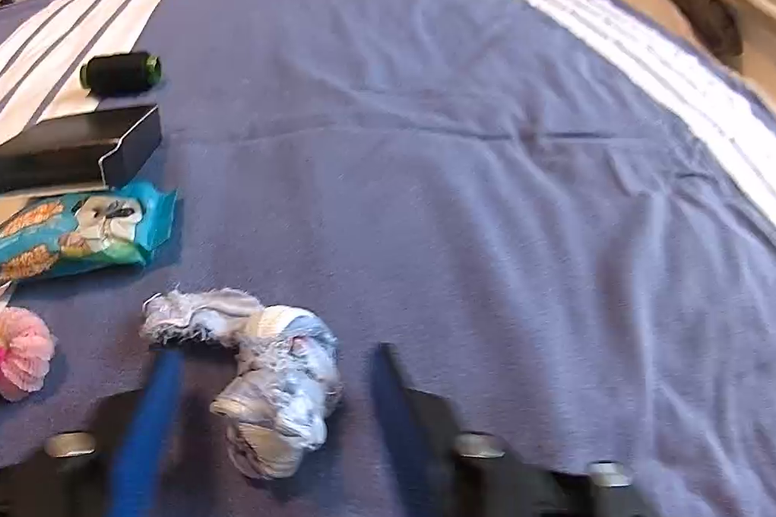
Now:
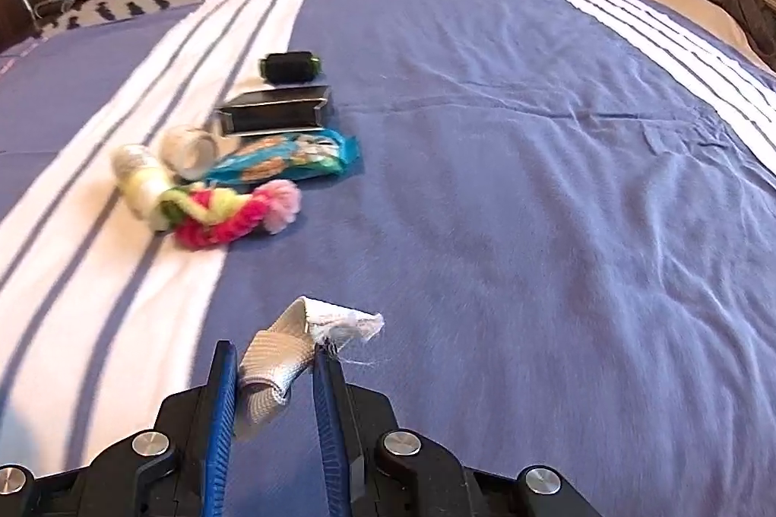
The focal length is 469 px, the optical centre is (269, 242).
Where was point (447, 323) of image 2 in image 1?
out of view
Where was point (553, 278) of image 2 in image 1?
hidden
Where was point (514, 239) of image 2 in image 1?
hidden
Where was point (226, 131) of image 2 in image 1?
out of view
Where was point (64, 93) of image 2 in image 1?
out of view
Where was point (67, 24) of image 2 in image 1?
out of view
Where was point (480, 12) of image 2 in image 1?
out of view
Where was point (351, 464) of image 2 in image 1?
on the gripper
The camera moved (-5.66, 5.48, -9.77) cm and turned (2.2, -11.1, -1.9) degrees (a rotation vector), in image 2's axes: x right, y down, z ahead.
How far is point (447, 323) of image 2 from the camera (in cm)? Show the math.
Same point in image 1: out of view, so can't triangulate
Depth by eye: about 18.5 cm
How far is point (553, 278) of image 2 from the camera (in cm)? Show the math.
Same point in image 1: hidden, so can't triangulate
Depth by eye: about 18.7 cm
